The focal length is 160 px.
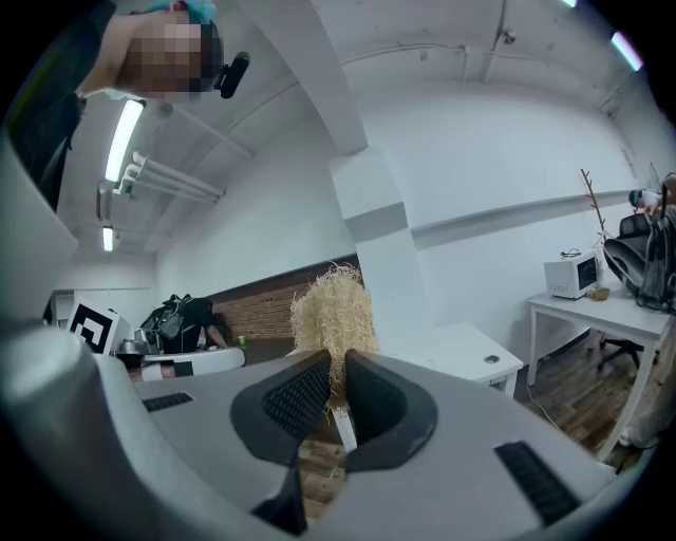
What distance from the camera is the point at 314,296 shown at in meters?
0.12

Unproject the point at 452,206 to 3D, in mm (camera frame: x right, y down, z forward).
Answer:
(772, -451, 914)

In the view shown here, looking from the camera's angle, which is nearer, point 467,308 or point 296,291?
point 467,308

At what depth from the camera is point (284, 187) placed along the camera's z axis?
138.9 centimetres

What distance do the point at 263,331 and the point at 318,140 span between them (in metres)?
2.09

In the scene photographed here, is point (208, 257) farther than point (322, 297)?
Yes

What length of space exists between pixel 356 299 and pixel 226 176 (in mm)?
2609

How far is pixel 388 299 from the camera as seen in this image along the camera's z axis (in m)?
1.04

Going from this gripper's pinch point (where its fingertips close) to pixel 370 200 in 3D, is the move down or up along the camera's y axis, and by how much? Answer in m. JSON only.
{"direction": "up", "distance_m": 0.504}

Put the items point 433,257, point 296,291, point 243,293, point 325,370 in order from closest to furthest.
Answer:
point 325,370 → point 433,257 → point 296,291 → point 243,293

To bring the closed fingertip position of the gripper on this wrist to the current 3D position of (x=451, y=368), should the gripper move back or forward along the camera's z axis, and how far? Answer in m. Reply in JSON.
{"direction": "forward", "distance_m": 0.385}

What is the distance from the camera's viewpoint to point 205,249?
182.8 centimetres

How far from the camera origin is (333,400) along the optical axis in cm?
9.9

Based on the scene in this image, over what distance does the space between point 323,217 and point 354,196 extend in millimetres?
363

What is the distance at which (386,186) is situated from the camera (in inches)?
35.73

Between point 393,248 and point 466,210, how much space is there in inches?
23.07

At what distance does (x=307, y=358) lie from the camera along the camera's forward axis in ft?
0.29

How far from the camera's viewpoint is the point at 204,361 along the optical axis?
0.371 ft

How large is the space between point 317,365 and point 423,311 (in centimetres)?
105.4

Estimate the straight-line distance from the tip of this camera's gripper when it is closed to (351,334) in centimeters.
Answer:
1.8

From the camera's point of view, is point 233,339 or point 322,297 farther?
point 233,339

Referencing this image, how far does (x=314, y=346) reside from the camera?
0.11m

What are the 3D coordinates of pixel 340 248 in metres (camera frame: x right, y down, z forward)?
(0.009, -0.181, 1.211)

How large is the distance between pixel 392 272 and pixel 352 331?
987mm

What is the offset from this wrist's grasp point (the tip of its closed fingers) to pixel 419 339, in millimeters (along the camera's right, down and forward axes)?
(471, 335, 721)

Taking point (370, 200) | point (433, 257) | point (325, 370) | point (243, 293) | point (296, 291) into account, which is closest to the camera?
point (325, 370)

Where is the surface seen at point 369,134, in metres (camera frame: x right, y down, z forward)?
(0.255, -1.185, 1.114)
